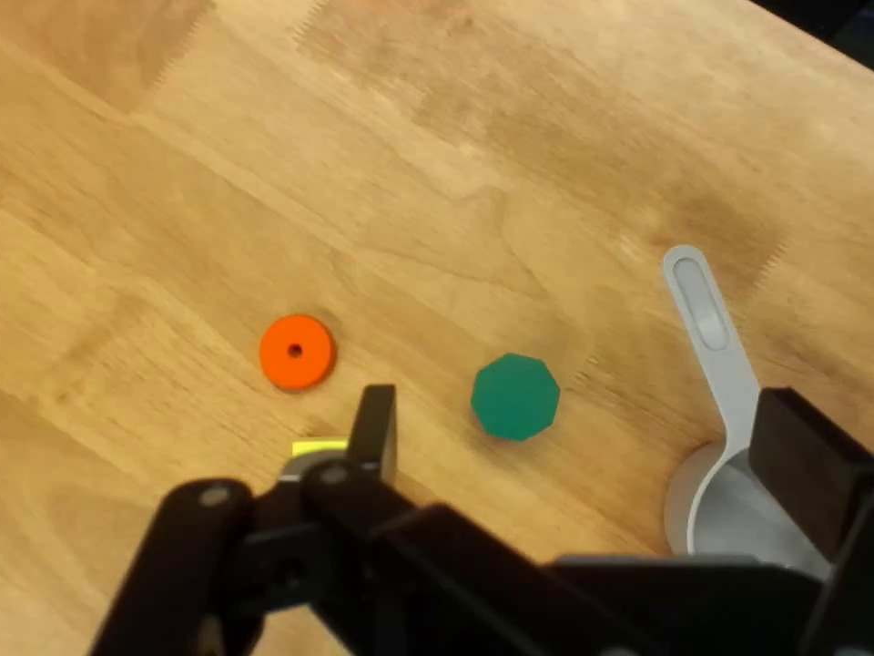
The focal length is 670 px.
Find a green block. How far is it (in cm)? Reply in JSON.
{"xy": [515, 388], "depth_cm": 29.4}
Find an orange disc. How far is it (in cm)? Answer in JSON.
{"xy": [297, 349], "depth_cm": 33.5}
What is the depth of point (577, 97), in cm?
34.5
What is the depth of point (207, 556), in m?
0.093
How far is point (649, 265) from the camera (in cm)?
33.7
